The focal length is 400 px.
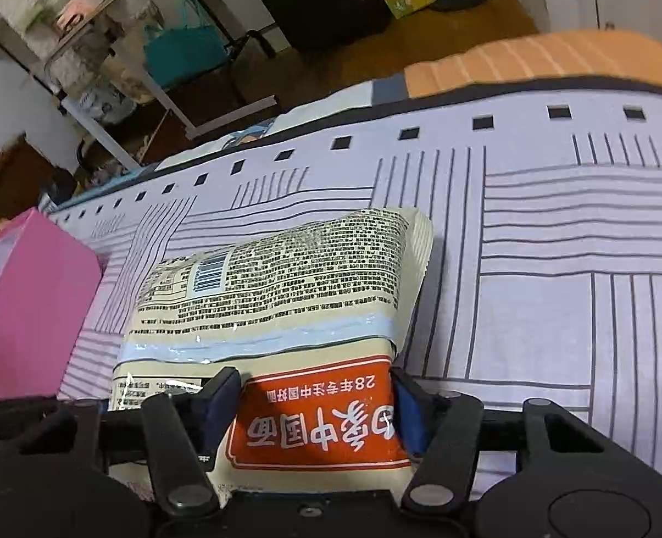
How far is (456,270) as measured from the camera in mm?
194

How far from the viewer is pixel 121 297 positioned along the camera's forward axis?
1.074 ft

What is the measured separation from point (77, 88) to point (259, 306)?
1.48m

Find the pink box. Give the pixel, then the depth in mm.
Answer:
[13, 311], 283 mm

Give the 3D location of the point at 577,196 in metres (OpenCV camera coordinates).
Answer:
(0.125, -0.038, 0.179)

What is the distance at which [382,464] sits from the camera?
112mm

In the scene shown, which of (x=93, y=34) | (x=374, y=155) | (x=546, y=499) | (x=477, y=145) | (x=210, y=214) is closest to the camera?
(x=546, y=499)

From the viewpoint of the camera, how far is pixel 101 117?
1.43m

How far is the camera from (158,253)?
333mm

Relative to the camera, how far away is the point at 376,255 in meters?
0.14

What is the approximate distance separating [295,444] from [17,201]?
1.44 metres

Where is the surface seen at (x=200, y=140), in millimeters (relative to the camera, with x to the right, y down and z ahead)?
(-435, -435, 1286)

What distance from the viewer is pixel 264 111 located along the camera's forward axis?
1.19 metres

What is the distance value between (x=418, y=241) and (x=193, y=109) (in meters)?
1.37

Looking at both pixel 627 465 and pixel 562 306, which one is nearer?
pixel 627 465

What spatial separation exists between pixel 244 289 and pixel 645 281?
172 mm

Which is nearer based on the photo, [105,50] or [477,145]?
[477,145]

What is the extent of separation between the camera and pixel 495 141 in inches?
8.83
